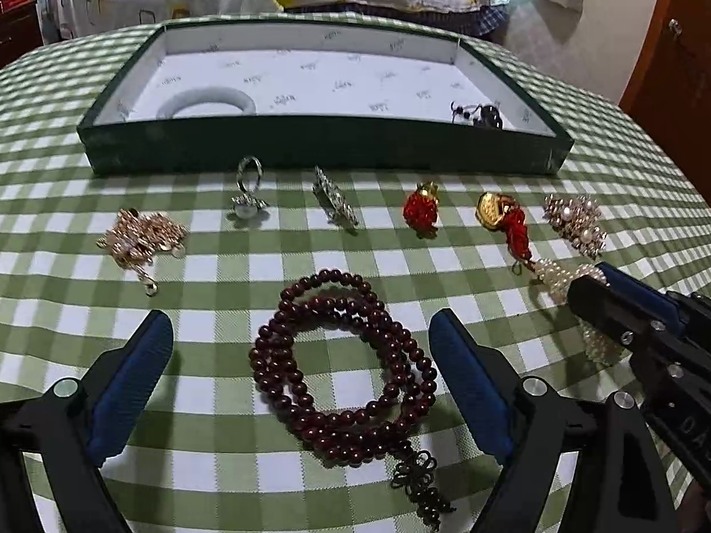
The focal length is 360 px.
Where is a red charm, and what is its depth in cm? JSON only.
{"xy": [421, 208], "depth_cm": 17.0}
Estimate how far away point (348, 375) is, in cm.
11.9
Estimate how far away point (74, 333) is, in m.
0.119
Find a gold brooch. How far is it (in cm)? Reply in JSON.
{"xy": [140, 237], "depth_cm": 15.3}
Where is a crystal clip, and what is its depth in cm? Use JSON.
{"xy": [335, 203], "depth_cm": 17.4}
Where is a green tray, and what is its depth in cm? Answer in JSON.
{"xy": [324, 148], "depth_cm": 19.0}
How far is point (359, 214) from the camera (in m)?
0.179
